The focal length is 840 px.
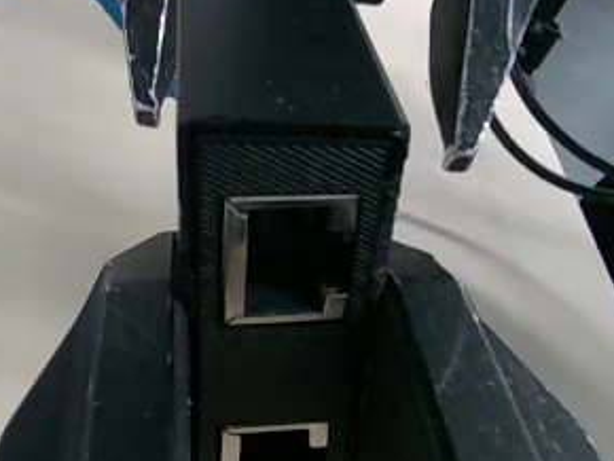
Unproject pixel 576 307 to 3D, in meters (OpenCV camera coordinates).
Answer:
(0.113, 0.033, 0.372)

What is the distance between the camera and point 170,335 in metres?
0.072

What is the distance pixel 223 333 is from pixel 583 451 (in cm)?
3.2

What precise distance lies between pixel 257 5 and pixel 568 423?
0.049m

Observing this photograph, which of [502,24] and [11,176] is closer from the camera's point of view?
[502,24]

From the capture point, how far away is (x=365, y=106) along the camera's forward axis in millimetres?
73

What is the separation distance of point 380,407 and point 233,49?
3.6 cm

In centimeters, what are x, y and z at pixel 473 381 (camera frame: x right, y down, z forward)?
(1.3, 1.2, 7.0)

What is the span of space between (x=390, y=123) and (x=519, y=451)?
28mm

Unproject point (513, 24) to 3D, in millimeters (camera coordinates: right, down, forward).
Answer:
(33, -33, 139)

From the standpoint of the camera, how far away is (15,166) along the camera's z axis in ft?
0.950

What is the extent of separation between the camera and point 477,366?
0.235ft

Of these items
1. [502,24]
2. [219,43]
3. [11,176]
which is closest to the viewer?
[219,43]

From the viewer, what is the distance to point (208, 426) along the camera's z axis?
0.084 m

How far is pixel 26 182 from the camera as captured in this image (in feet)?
0.935

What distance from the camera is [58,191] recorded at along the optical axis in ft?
0.946

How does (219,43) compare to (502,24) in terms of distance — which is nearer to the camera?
(219,43)

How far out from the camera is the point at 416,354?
7.2 centimetres

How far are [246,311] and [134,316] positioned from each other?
0.011 m

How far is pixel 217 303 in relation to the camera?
0.254 ft

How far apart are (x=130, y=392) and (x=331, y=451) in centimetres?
3.0

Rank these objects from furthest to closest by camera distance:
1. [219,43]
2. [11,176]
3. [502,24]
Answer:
[11,176] > [502,24] > [219,43]
